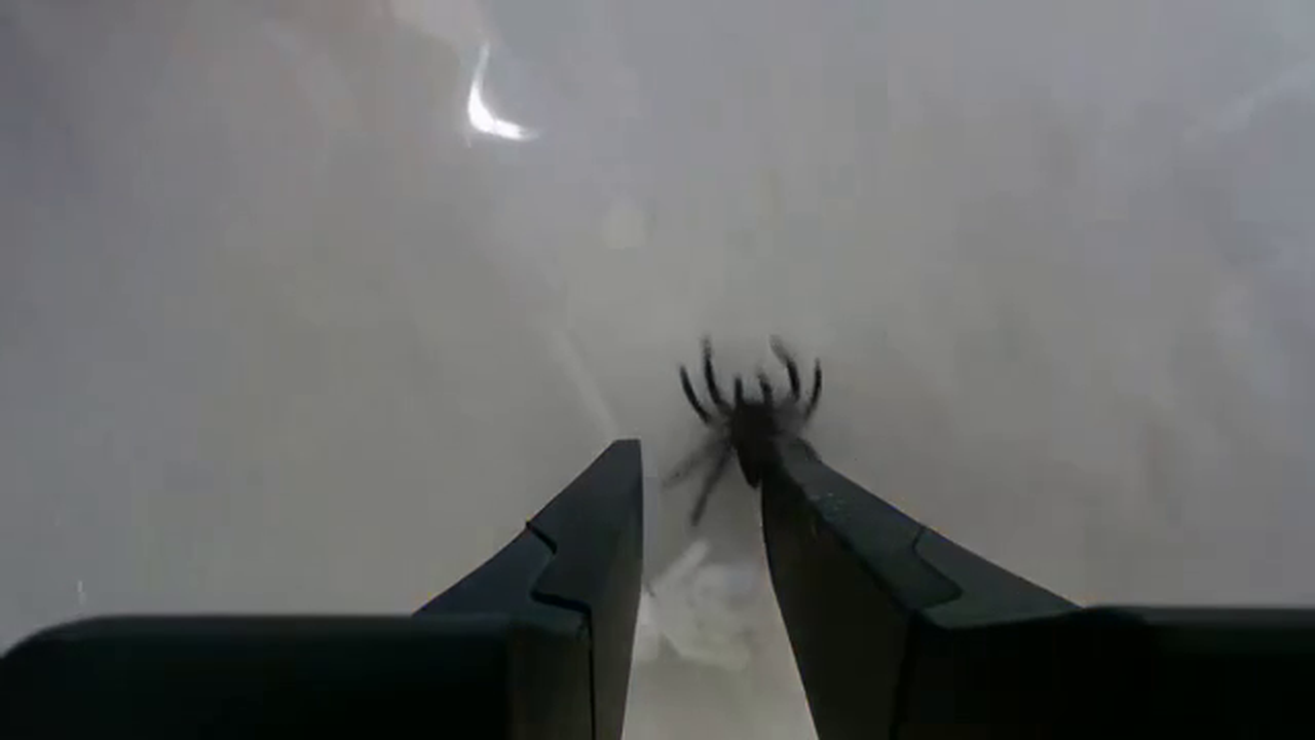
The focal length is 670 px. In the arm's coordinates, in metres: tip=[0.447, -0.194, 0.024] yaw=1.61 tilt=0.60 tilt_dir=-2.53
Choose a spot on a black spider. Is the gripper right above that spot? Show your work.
Black spider: pixel (744, 420)
Where the gripper would land: (734, 481)
Gap right in the picture ≈ 0.002 m
Gap up in the picture ≈ 0.011 m
Picture right, in the arm's axes = (cos(yaw), sin(yaw)) = (cos(1.61), sin(1.61)) = (-0.039, 0.999)
Picture up, in the arm's axes = (-sin(yaw), cos(yaw)) = (-0.999, -0.039)
Move = gap right × picture right + gap up × picture up = 0.002 × (-0.039, 0.999) + 0.011 × (-0.999, -0.039) = (-0.011, 0.002) m
New position = tip + move = (0.447, -0.194) + (-0.011, 0.002) = (0.436, -0.192) m
Distance to move = √((-0.011)² + 0.002²) = 0.011 m
Lined up (within 0.02 m)? 0.011 < 0.02, so yes
